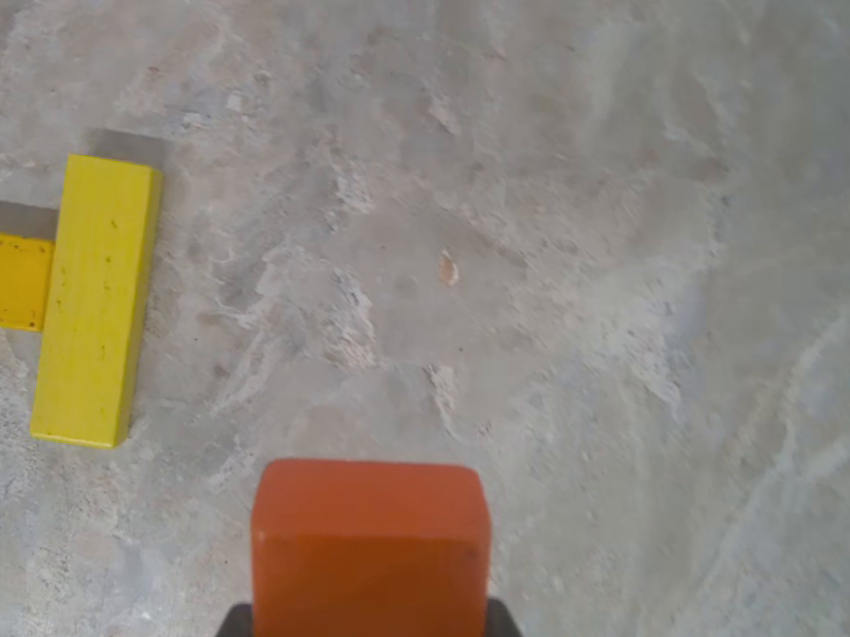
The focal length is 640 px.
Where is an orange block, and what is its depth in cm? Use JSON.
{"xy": [365, 534], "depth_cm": 7.6}
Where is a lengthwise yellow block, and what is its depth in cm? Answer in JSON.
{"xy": [95, 290], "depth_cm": 21.5}
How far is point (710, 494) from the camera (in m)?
0.228
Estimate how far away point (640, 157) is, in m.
0.230
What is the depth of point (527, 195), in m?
0.230
